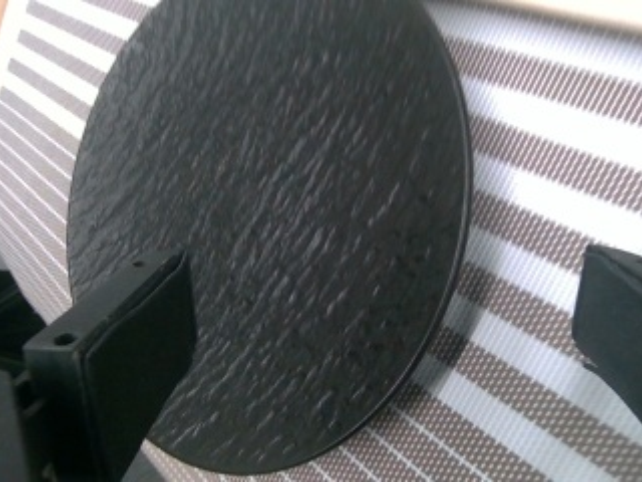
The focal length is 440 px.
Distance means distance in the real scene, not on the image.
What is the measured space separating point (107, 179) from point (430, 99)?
171mm

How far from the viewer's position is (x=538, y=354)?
128 millimetres

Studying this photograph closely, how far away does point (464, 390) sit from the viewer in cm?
13.9

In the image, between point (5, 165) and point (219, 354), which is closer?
point (219, 354)

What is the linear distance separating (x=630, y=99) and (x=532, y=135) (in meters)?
0.027

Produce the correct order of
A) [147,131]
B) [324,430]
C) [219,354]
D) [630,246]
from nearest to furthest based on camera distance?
[630,246]
[324,430]
[219,354]
[147,131]

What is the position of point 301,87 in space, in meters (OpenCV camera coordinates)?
(-0.007, -0.061, 0.172)

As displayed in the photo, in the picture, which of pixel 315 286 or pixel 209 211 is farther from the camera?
pixel 209 211

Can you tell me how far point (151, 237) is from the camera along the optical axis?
0.212m

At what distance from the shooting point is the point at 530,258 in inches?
5.21

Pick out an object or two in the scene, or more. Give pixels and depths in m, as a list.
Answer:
- striped mat (616, 129): 0.123 m

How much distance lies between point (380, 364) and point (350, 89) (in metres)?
0.096

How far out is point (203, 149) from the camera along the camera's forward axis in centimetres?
20.2

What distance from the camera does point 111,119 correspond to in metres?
0.225

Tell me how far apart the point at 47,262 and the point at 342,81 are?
0.780ft

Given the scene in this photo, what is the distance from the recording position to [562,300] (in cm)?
12.6

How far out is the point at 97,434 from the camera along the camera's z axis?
0.063m

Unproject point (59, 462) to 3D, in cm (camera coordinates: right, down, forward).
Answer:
(-3.8, 3.2, 6.4)
